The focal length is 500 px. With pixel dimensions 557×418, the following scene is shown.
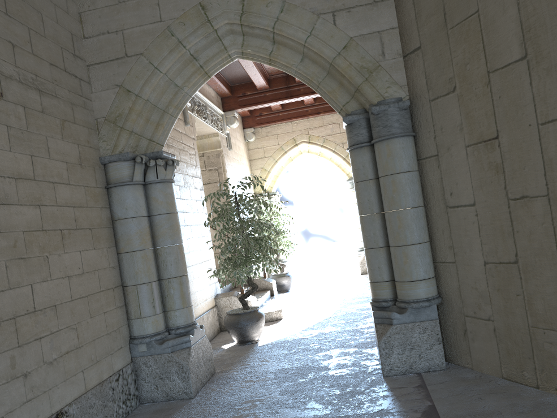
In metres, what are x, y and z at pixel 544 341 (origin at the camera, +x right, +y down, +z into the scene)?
(1.37, 0.68, 2.55)

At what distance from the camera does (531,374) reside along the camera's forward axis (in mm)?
2651

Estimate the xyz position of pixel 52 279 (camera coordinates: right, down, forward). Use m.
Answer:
(-1.23, 0.38, 2.72)

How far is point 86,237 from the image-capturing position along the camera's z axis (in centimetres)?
314

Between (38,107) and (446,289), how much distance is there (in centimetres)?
271

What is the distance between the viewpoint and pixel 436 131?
3.13 m

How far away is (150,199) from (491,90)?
2313mm

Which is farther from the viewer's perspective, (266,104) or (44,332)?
(266,104)

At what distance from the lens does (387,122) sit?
3224mm

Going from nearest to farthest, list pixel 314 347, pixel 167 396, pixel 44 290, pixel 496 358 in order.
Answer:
1. pixel 44 290
2. pixel 496 358
3. pixel 167 396
4. pixel 314 347

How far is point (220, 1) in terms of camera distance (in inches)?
134

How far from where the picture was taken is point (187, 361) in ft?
11.2

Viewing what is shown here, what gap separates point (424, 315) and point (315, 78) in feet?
5.71

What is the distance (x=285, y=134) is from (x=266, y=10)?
584 centimetres

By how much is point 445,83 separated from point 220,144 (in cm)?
461

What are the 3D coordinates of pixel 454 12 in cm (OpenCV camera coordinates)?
(99, -110, 287)

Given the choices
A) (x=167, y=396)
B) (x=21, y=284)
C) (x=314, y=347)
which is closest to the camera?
(x=21, y=284)

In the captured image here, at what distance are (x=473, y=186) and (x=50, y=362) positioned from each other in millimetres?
2502

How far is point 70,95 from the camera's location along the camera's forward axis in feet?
10.7

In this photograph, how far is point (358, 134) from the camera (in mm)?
3411

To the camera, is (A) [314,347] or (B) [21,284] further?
(A) [314,347]

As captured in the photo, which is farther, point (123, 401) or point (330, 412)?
point (123, 401)

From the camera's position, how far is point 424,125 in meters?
3.23
